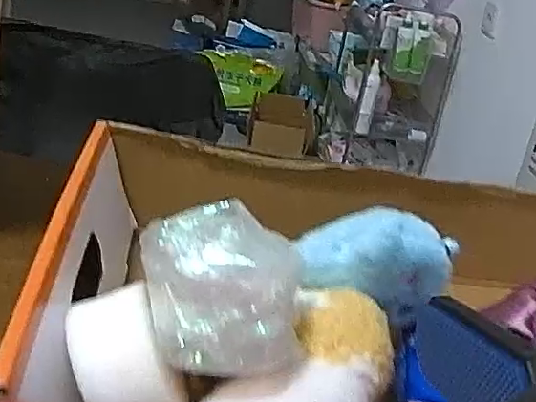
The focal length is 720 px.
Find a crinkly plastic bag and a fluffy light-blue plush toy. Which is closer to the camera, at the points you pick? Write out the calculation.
Crinkly plastic bag: at (224, 276), depth ≈ 23.8 cm
Fluffy light-blue plush toy: at (388, 255), depth ≈ 29.4 cm
Comparison: 23.8 < 29.4
Closer to the camera: crinkly plastic bag
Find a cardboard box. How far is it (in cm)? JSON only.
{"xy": [282, 125], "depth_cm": 208.9}
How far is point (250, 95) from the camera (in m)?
2.531
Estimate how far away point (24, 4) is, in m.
4.145
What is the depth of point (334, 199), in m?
0.408
